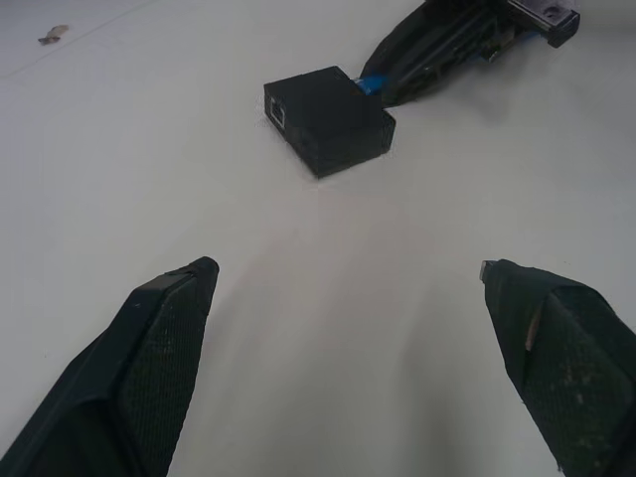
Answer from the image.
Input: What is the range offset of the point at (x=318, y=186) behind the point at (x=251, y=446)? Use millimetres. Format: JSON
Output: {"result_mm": 76}
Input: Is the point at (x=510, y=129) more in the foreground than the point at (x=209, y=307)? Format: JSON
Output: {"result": false}
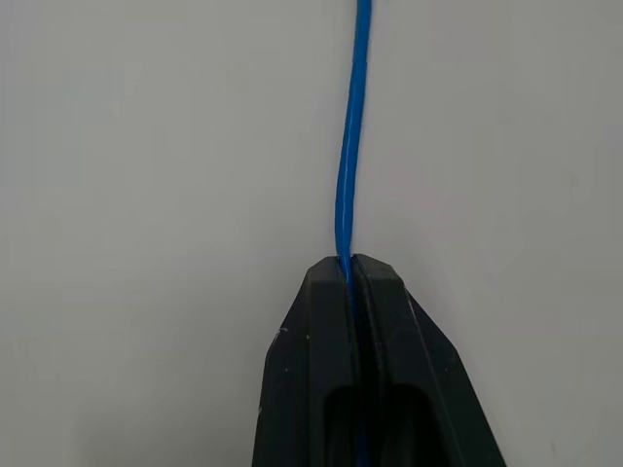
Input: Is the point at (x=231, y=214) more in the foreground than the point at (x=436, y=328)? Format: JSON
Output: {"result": false}
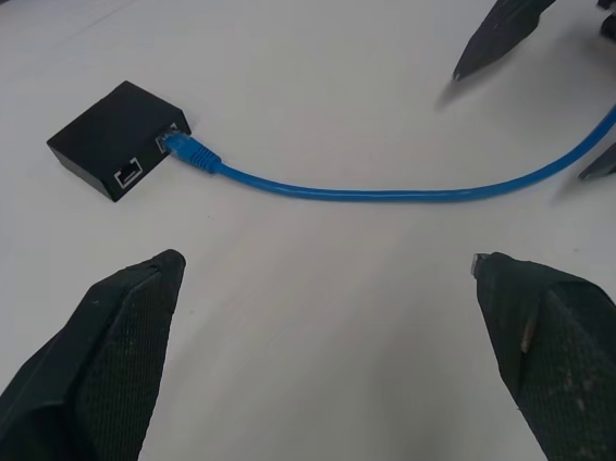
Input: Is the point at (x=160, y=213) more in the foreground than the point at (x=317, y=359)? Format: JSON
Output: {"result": false}
